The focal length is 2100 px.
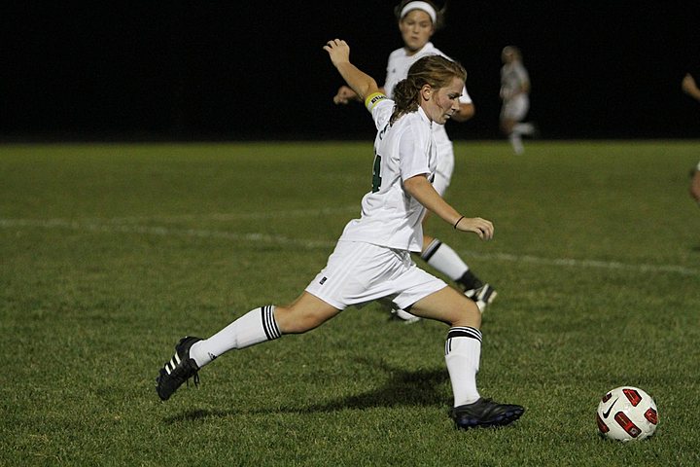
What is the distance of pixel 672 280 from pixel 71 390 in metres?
7.92

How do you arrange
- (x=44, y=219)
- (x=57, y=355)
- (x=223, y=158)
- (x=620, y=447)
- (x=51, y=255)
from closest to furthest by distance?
(x=620, y=447), (x=57, y=355), (x=51, y=255), (x=44, y=219), (x=223, y=158)

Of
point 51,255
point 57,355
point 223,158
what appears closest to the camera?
point 57,355

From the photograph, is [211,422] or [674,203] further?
[674,203]

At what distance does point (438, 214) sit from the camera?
9094 mm

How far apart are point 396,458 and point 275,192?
24877mm

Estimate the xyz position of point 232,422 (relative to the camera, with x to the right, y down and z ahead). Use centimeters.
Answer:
(-54, 87, 968)

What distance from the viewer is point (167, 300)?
1562cm

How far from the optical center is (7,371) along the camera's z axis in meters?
11.5

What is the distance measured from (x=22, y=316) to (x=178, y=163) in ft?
105

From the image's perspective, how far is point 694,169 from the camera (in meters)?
20.3

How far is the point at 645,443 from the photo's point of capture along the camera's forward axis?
905 cm

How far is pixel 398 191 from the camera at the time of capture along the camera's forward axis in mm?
9641

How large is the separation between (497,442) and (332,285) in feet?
3.39

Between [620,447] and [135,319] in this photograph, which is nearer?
[620,447]

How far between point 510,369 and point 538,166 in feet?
111

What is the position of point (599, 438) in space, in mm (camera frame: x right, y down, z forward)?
(1091, 895, 9195)

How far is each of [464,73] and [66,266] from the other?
30.9ft

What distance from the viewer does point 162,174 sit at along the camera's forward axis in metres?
40.6

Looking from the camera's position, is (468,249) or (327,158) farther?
(327,158)

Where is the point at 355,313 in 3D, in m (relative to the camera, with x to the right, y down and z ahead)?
(0.04, 0.57, 14.87)

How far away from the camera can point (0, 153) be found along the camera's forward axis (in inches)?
2058

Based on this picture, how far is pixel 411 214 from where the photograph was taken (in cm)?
969
